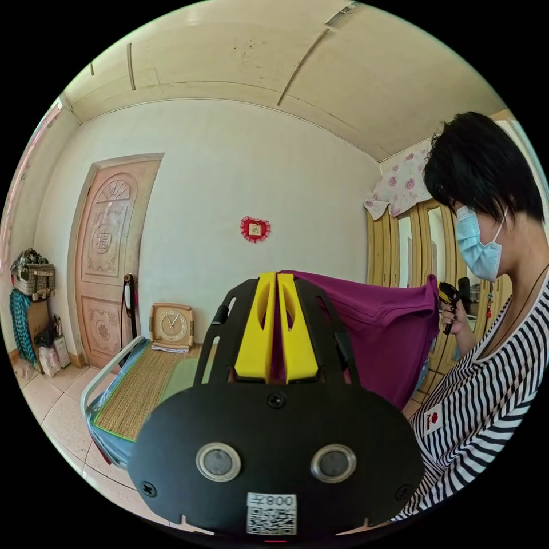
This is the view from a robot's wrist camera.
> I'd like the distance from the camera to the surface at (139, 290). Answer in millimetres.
Maybe 1121mm.
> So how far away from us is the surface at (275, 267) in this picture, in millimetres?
I'd estimate 1569mm.
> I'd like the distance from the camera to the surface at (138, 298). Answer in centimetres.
About 111.9cm.
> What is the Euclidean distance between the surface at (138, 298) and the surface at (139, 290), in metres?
They're about 0.074m apart.
